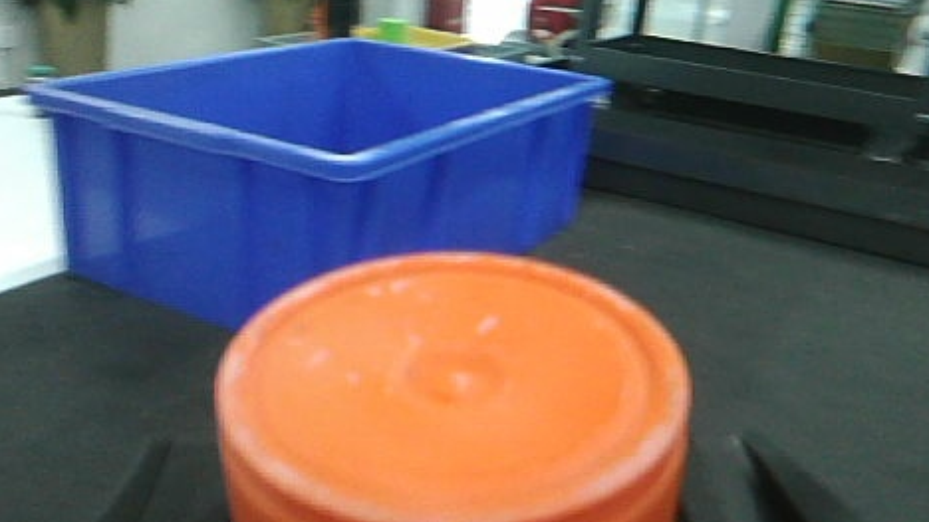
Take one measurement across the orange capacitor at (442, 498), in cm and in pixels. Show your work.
Actual size ≈ 4.0 cm
Opposite edges: (229, 498), (679, 498)
Size in the image = 679 − 229 = 450 px
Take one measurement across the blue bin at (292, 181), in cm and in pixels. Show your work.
Actual size ≈ 51.0 cm
Opposite edges: (63, 216), (589, 137)
Size in the image = √((589 − 63)² + (216 − 137)²) = 532 px
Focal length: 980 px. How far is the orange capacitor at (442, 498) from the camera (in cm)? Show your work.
Distance = focal length × actual size / size in the image = 980 × 4.0 / 450 = 8.7 cm
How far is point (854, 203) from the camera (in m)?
1.07
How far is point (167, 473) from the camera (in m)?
0.10
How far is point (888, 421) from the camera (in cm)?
74.0
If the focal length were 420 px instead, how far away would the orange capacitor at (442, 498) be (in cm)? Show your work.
Distance = focal length × actual size / size in the image = 420 × 4.0 / 450 = 3.7 cm
